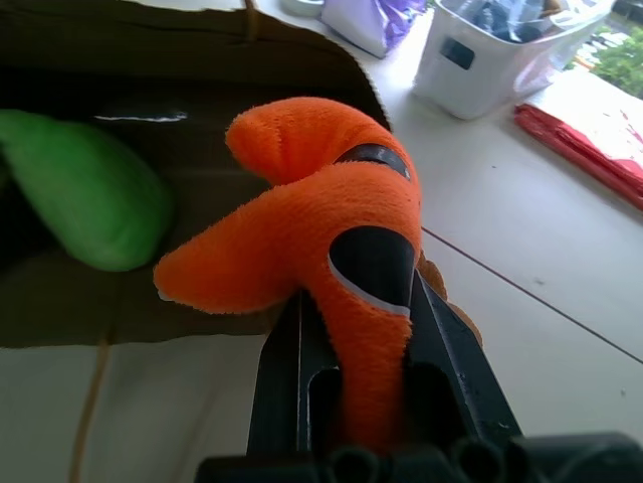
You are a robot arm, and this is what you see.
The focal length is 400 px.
Relative to the camera, the spot at pixel x=458, y=21 is deeper than the spot at pixel x=195, y=304 by 25.2 centimetres.
Of the two, the spot at pixel x=126, y=261 and the spot at pixel x=439, y=49, the one nearest the camera is the spot at pixel x=126, y=261.
The range from the camera to the spot at pixel x=70, y=166 is 17.2 centimetres.
In camera coordinates, the spot at pixel x=422, y=332 has a depth of 6.3 centimetres.
